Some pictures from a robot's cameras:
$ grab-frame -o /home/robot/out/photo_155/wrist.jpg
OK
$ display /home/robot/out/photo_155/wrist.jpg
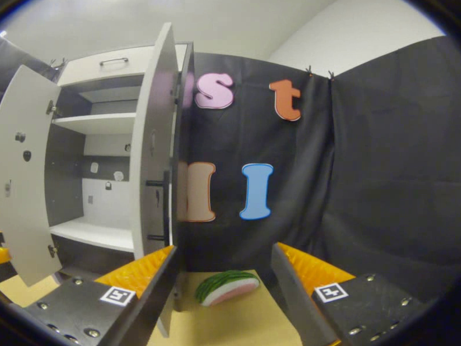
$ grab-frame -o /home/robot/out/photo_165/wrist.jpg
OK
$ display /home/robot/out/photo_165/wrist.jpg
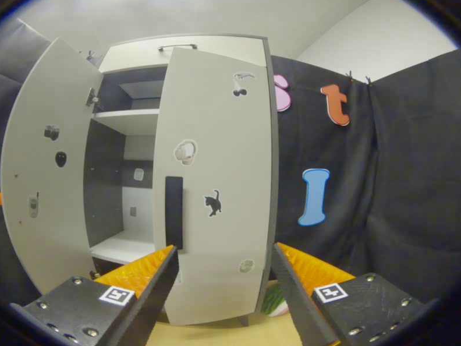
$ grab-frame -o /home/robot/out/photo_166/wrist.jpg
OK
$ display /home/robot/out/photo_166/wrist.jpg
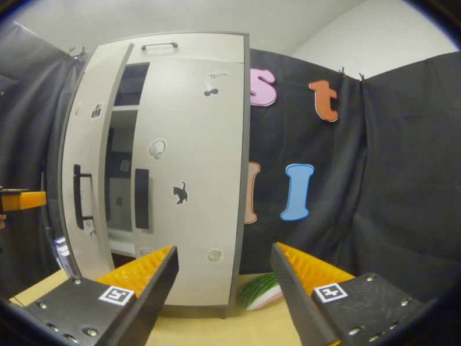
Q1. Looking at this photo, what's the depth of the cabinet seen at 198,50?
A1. 16.7 in

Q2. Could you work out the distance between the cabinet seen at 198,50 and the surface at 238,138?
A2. 12.8 in

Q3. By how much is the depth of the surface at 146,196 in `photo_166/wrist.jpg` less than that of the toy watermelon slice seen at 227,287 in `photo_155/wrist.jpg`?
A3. 8.8 in

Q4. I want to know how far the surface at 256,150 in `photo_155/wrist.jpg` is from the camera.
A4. 34.5 in

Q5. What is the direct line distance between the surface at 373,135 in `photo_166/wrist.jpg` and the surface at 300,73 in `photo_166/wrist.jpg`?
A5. 22.6 in

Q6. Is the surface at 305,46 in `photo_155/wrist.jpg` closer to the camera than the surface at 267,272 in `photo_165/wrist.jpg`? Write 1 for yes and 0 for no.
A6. 0

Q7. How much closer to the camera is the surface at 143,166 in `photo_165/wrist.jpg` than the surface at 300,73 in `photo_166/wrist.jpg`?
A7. 5.1 in

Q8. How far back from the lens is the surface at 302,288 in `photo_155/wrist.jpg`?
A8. 3.1 in

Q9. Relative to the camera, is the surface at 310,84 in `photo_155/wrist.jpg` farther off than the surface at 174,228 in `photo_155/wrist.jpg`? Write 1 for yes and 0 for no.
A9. 1

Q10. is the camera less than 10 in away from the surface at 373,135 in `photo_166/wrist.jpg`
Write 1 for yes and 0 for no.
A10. 0

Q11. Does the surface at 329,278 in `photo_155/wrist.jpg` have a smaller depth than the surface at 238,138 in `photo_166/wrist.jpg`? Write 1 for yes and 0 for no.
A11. 1

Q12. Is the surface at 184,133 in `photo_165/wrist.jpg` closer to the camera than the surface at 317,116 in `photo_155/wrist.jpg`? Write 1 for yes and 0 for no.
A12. 1

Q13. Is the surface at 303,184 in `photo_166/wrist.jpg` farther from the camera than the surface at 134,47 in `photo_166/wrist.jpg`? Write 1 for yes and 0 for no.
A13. 1

